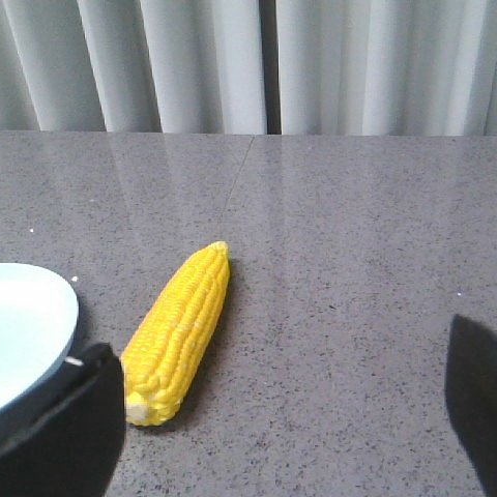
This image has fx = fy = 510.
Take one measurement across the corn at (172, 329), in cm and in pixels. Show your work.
Physical size: about 4.6 cm
Edges: (145, 317), (206, 345)
Size in pixels = sqrt((206 - 145)^2 + (345 - 317)^2) = 67 px
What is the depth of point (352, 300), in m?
0.425
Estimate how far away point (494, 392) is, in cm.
9.5
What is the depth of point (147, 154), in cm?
68.3
